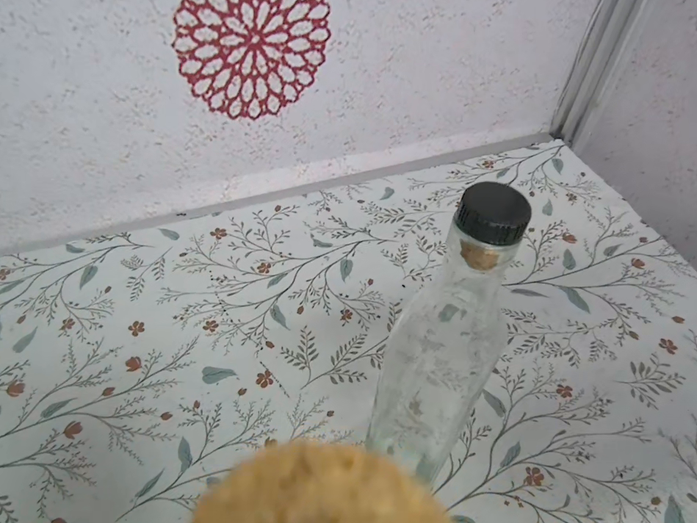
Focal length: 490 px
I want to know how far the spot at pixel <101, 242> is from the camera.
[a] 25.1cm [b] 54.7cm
[b] 54.7cm
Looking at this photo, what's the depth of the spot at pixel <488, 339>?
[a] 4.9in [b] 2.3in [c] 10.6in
[c] 10.6in
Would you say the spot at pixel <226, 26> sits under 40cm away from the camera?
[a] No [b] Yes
[a] No
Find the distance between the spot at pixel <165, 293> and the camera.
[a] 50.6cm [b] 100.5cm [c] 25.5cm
[a] 50.6cm
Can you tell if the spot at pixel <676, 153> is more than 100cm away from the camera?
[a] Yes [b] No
[b] No
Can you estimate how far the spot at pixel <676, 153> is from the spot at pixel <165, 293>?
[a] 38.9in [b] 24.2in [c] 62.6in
[b] 24.2in
